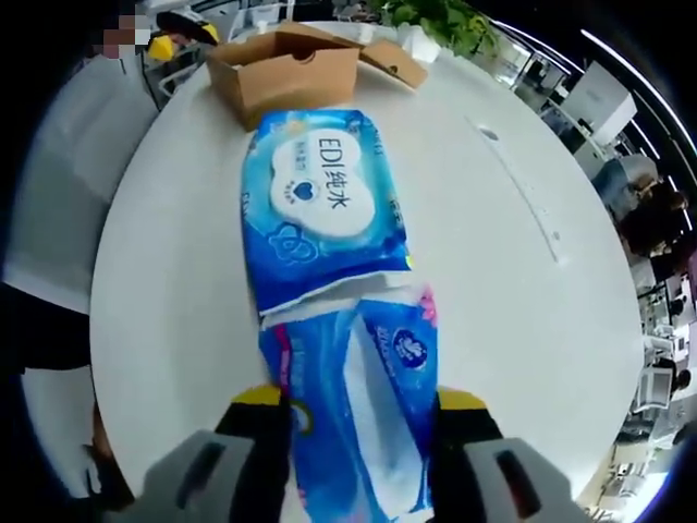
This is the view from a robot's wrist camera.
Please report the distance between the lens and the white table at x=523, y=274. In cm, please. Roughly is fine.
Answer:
20
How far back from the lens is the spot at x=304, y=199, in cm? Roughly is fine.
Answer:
14
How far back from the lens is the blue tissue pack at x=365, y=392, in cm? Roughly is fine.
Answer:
8
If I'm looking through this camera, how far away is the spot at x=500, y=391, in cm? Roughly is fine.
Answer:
15
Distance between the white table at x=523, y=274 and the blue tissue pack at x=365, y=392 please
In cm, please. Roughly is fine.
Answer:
22
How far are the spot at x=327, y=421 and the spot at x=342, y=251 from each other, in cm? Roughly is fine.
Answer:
10
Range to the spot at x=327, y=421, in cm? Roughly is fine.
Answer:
7
